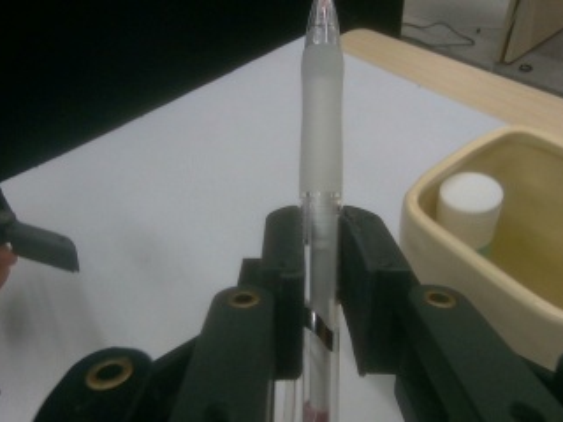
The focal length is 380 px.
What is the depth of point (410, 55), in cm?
49.3
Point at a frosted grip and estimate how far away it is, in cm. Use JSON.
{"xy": [319, 132], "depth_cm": 8.8}
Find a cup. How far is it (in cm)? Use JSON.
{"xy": [477, 282], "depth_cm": 13.6}
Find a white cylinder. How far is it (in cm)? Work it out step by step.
Location: (468, 199)
Opposite edges: (438, 200), (497, 217)
Span in pixels = √((497 − 438)² + (217 − 200)²) = 61 px
Physical span ≈ 2.5 cm
Distance = focal length × physical span / span in pixels = 380 × 2.5 / 61 = 15.6 cm
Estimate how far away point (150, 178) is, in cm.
37.0
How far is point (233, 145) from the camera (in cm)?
38.7
